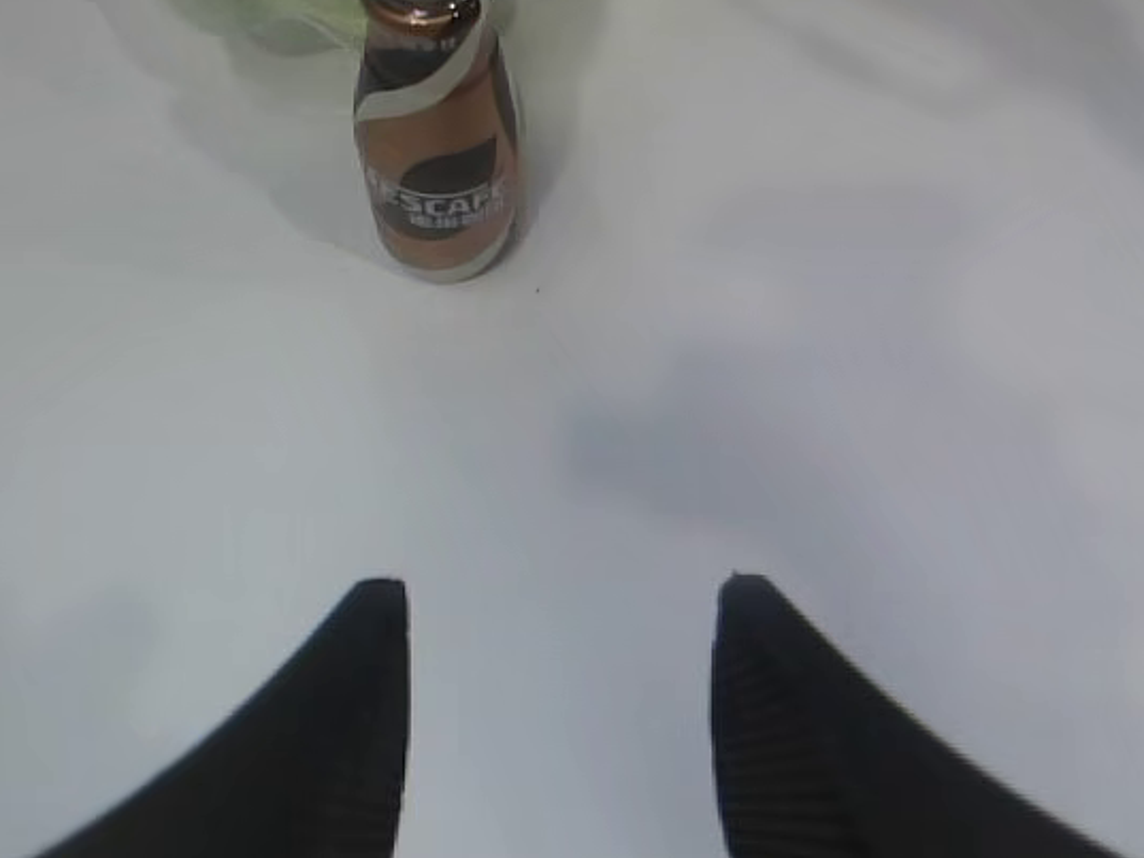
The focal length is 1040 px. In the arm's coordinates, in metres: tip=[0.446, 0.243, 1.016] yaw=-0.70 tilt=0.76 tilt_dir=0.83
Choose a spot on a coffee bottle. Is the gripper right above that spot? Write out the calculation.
Coffee bottle: pixel (433, 113)
Going straight down, the gripper lands at: (516, 758)
Gap right in the image ~ -0.031 m
Gap up in the image ~ 0.177 m
Image right, in the arm's axes = (cos(yaw), sin(yaw)) = (cos(-0.70), sin(-0.70)) = (0.765, -0.644)
Image up, in the arm's axes = (-sin(yaw), cos(yaw)) = (0.644, 0.765)
Move = gap right * image right + gap up * image up = -0.031 * (0.765, -0.644) + 0.177 * (0.644, 0.765) = (0.090, 0.155) m
New position = tip + move = (0.446, 0.243) + (0.090, 0.155) = (0.536, 0.398) m
Length of the move = sqrt(0.090**2 + 0.155**2) = 0.179 m
Lined up (within 0.02 m)? 0.179 >= 0.02, so no
